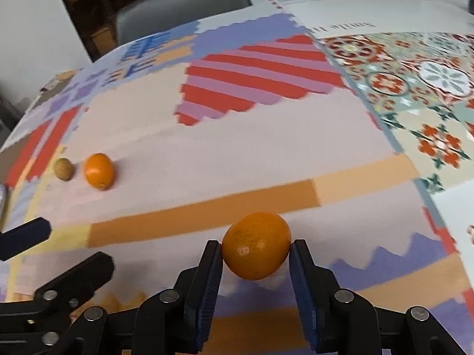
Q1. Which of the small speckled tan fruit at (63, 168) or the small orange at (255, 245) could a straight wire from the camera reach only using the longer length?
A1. the small speckled tan fruit

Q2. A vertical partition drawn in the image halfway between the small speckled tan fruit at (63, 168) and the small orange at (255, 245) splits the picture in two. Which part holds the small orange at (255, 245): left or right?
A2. right

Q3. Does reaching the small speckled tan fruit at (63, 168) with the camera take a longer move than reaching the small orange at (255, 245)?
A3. yes

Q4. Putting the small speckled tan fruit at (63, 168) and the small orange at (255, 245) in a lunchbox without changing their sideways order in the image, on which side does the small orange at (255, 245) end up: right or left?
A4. right

